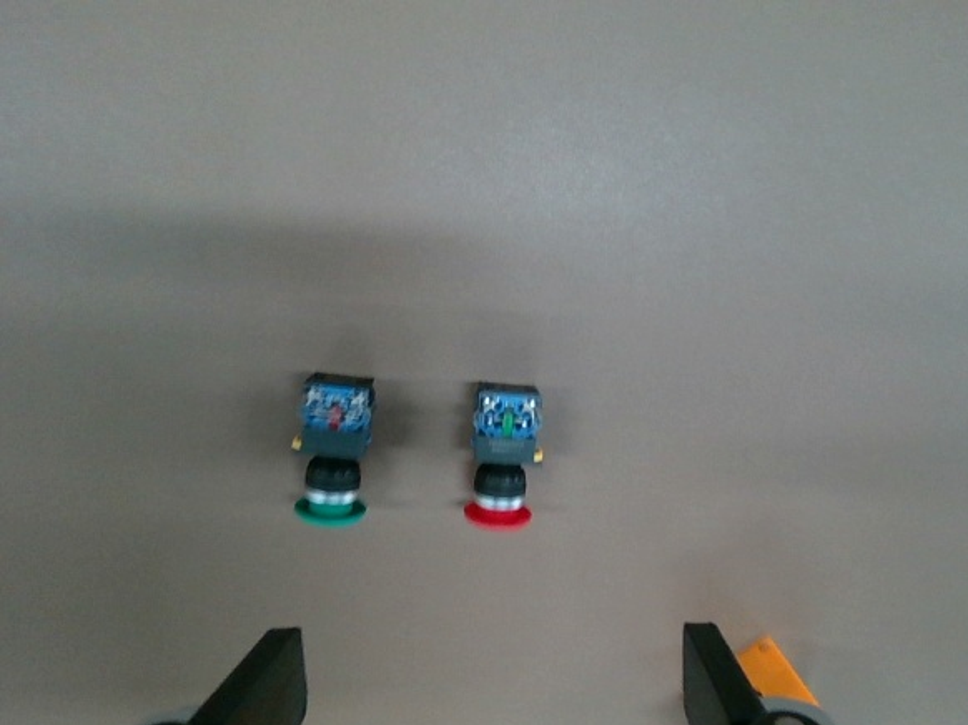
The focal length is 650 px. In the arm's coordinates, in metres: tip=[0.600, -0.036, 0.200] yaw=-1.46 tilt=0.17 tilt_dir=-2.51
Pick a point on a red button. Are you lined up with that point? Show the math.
Red button: at (499, 458)
Going straight down, the gripper lands at: (481, 423)
Error right in the picture ≈ 0.010 m
Error up in the picture ≈ -0.018 m
Picture right, in the arm's axes = (cos(yaw), sin(yaw)) = (cos(-1.46), sin(-1.46)) = (0.111, -0.994)
Picture up, in the arm's axes = (-sin(yaw), cos(yaw)) = (0.994, 0.111)
Move = error right × picture right + error up × picture up = 0.010 × (0.111, -0.994) + (-0.018) × (0.994, 0.111) = (-0.017, -0.012) m
New position = tip + move = (0.600, -0.036) + (-0.017, -0.012) = (0.583, -0.048) m
Length of the move = √((-0.017)² + (-0.012)²) = 0.021 m
Lined up (within 0.02 m)? 0.021 ≥ 0.02, so no
